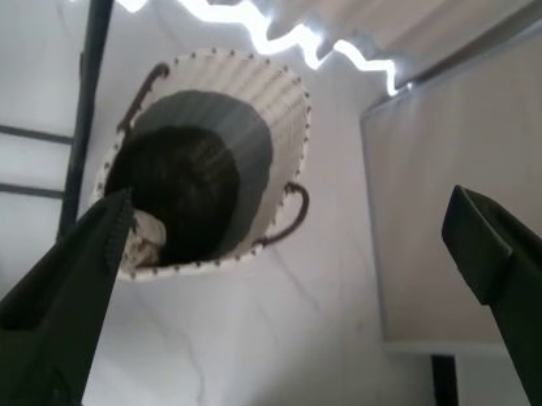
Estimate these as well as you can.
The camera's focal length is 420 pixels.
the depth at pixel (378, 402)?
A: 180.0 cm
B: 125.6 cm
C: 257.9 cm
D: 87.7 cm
B
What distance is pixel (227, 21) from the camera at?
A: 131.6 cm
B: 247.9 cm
A
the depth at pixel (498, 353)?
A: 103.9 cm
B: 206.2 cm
A
